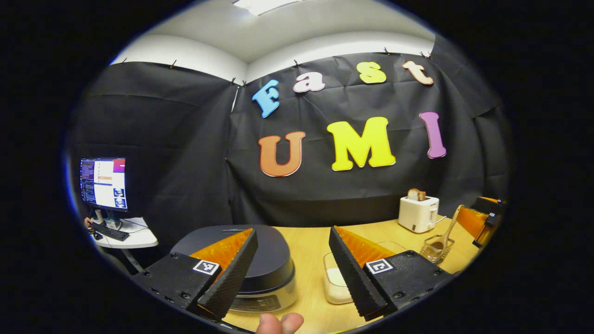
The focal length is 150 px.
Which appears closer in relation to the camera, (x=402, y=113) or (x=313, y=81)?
(x=402, y=113)

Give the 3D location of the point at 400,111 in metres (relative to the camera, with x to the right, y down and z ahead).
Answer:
(0.538, -0.335, 0.562)

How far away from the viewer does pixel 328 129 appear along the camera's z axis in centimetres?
74.4

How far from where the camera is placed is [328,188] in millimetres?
722

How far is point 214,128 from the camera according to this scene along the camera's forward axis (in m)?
0.921

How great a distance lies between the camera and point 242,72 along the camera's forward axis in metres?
1.174

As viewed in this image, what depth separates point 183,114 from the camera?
715 millimetres

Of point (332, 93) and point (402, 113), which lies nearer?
point (402, 113)

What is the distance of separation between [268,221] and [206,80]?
1290mm

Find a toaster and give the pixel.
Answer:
(418, 212)

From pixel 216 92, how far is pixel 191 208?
988 millimetres

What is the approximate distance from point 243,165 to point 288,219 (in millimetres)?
485

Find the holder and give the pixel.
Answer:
(436,248)

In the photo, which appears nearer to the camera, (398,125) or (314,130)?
(398,125)

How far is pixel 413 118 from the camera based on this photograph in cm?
52.6

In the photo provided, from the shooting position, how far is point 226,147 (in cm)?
99.6

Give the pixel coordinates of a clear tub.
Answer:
(336, 283)

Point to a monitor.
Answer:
(104, 183)

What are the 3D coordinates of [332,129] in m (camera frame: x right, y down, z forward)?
(0.197, -0.237, 0.731)

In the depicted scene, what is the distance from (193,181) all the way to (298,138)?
0.735 meters

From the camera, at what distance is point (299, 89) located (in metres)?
0.842

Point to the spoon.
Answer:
(448, 229)
